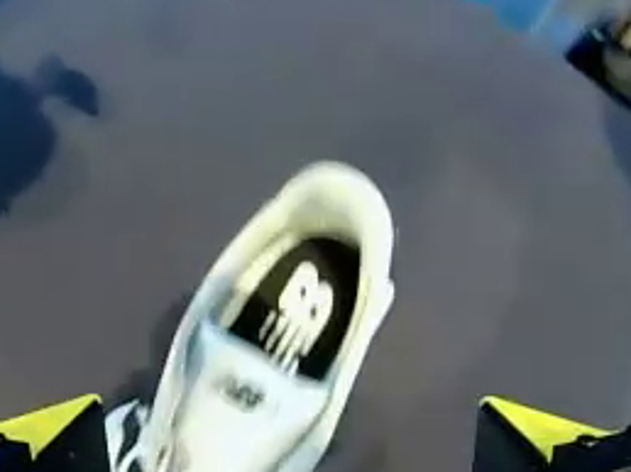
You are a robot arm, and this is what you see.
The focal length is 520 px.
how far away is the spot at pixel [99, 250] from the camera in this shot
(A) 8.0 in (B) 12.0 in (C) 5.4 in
(B)
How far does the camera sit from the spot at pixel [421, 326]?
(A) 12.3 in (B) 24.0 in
(A)
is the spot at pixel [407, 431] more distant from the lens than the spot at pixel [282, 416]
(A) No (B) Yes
(B)
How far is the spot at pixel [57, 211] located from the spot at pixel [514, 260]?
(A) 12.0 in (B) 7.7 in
(A)
